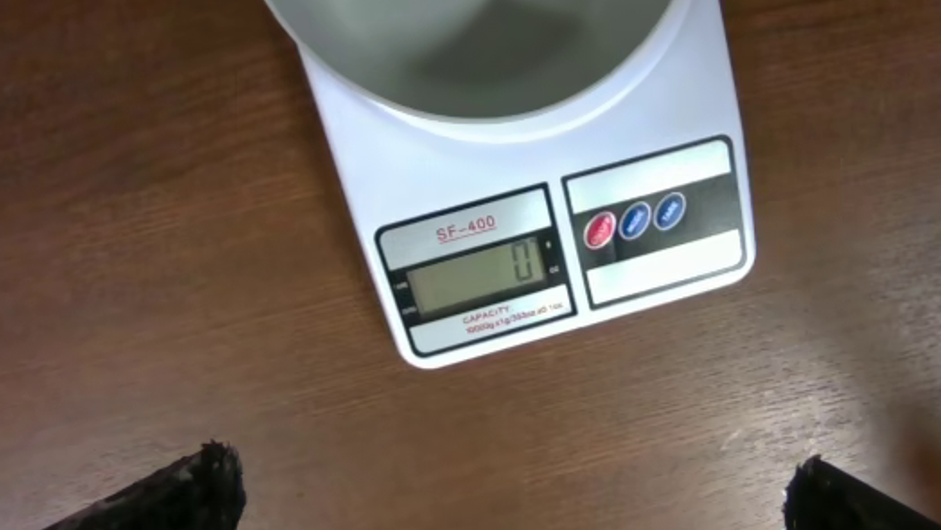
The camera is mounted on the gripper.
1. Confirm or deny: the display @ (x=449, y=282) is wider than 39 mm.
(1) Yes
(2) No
(2) No
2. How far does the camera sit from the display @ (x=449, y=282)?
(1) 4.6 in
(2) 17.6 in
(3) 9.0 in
(3) 9.0 in
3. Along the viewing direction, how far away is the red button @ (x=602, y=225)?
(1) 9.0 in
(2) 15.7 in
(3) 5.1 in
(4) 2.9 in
(1) 9.0 in
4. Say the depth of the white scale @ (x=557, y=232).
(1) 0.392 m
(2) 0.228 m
(2) 0.228 m
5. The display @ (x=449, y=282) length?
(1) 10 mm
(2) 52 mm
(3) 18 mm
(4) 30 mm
(2) 52 mm
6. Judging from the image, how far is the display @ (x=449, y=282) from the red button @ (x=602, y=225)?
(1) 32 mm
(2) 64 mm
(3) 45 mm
(2) 64 mm
